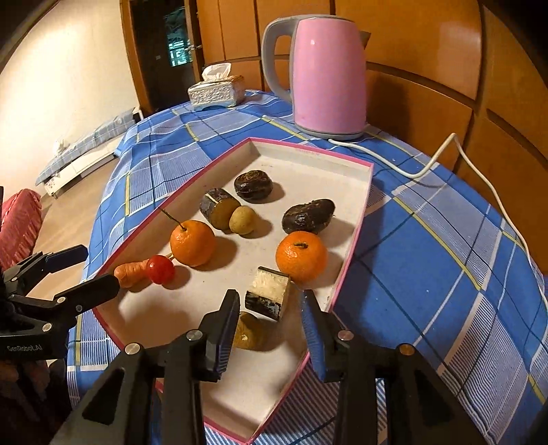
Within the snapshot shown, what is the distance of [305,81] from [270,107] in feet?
0.839

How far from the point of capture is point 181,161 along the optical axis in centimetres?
33.7

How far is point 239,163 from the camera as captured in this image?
11.34 inches

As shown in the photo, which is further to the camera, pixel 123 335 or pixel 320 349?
pixel 123 335

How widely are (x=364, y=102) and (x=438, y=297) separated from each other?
33.4 centimetres

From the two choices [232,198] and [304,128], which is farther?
[304,128]

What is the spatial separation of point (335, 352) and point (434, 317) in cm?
14.8

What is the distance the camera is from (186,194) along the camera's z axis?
229 millimetres

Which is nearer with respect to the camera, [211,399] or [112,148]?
[211,399]

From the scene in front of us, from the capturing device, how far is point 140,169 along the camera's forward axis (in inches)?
12.95

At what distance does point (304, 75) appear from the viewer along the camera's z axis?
0.904ft

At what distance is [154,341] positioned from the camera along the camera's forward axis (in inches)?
5.46

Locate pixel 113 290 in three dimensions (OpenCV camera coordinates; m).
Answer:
(-0.111, 0.036, 0.117)

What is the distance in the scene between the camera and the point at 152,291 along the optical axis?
169 mm

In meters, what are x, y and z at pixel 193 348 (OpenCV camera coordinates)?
(-0.029, 0.041, 0.068)

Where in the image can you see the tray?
[353, 236]

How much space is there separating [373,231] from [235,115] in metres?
0.483

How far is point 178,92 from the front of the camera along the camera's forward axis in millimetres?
2794
